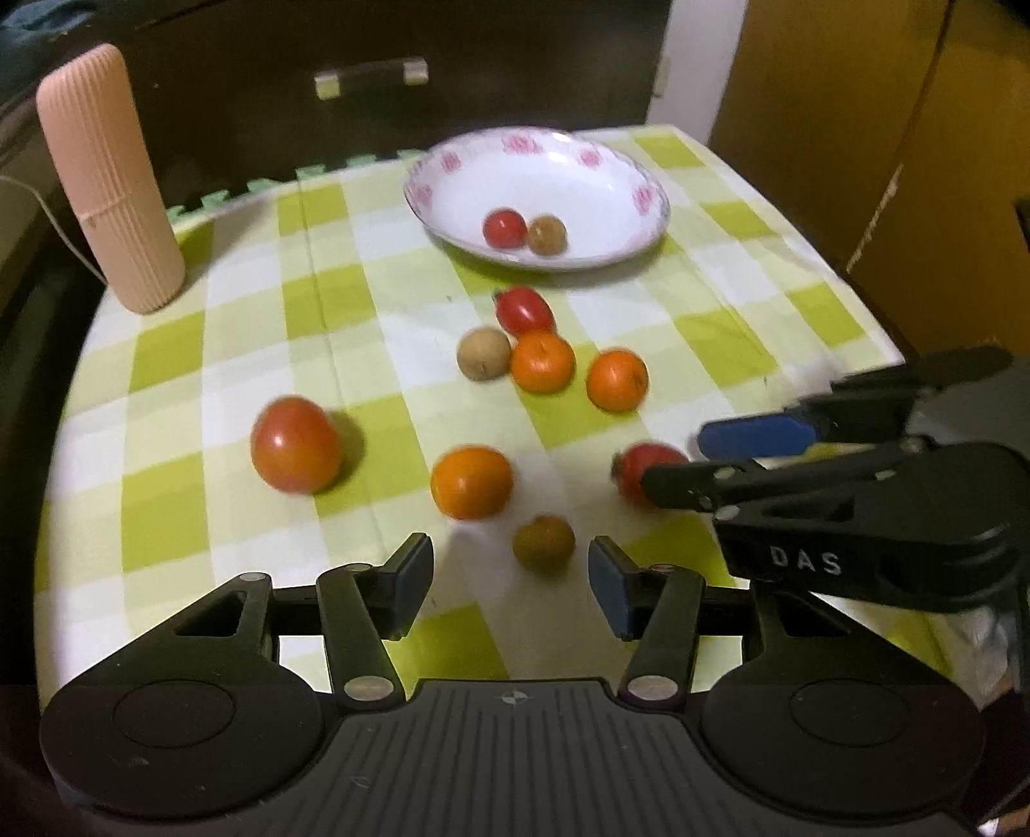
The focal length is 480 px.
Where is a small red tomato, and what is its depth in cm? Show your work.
Location: (631, 463)
Opposite edges: (623, 496), (663, 443)
Size in pixels = √((663 − 623)² + (496 − 443)²) = 66 px
True size ≈ 3.0 cm
Depth = focal length × true size / size in pixels = 480 × 3.0 / 66 = 21.8 cm
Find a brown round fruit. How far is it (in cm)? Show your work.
Location: (484, 349)
Opposite edges: (457, 359), (511, 348)
Size in pixels = √((511 − 457)² + (359 − 348)²) = 55 px
True size ≈ 2.7 cm
Depth = focal length × true size / size in pixels = 480 × 2.7 / 55 = 23.6 cm
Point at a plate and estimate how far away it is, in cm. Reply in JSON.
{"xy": [613, 207], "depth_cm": 32.8}
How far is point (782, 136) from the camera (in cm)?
66.3
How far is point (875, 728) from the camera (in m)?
0.041
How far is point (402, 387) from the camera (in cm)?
24.4
